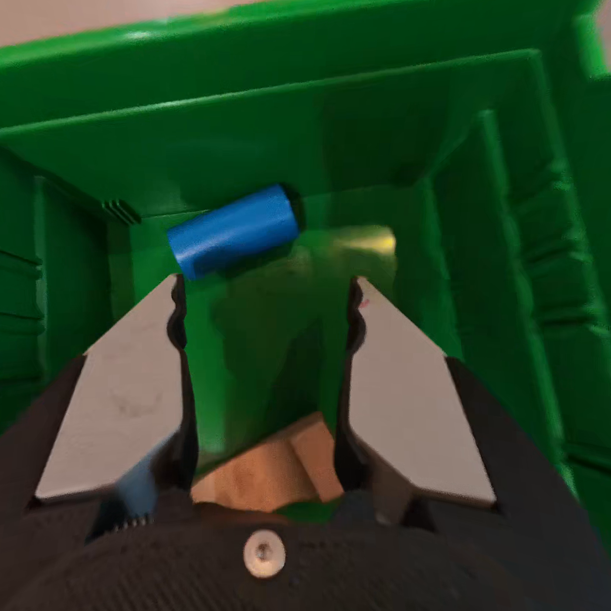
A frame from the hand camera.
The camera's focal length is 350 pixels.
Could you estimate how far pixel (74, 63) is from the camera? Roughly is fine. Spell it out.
Ten centimetres.
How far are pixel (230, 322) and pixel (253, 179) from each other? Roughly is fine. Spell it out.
Seven centimetres.
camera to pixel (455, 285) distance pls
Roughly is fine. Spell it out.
Nineteen centimetres.
